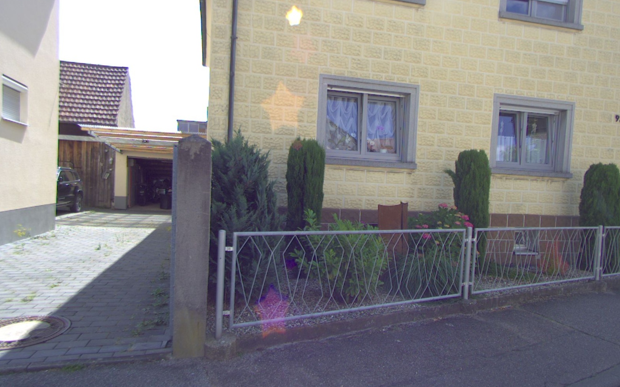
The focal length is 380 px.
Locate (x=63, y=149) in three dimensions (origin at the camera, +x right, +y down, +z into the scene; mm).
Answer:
(-11936, -2043, 18153)

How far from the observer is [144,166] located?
25820 mm

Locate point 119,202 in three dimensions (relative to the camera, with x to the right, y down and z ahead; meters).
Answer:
(-9.56, 0.45, 18.93)

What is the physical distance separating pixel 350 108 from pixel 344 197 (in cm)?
171

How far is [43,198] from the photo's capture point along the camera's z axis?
945 cm

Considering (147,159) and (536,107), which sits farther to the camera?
(147,159)

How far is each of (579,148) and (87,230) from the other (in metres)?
11.6

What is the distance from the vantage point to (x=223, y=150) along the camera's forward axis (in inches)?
172

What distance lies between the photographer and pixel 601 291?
5.92 m

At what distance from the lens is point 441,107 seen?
24.1ft

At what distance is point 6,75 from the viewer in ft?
24.4

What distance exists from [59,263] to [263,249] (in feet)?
12.4

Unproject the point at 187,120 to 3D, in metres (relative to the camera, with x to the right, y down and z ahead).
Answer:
(-11.42, -6.56, 35.58)

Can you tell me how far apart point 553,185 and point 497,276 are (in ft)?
9.89

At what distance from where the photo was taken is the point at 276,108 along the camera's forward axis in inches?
255

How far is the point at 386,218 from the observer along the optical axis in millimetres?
5460

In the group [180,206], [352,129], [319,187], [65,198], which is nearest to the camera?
[180,206]

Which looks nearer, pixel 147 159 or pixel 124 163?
pixel 124 163

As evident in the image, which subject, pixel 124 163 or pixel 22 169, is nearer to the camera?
pixel 22 169

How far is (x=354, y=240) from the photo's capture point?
4390 millimetres

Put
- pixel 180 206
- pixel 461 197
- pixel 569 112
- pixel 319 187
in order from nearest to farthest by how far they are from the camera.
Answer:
pixel 180 206 < pixel 319 187 < pixel 461 197 < pixel 569 112

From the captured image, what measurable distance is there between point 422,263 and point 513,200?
3.77 metres

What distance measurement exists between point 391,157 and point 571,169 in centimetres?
398
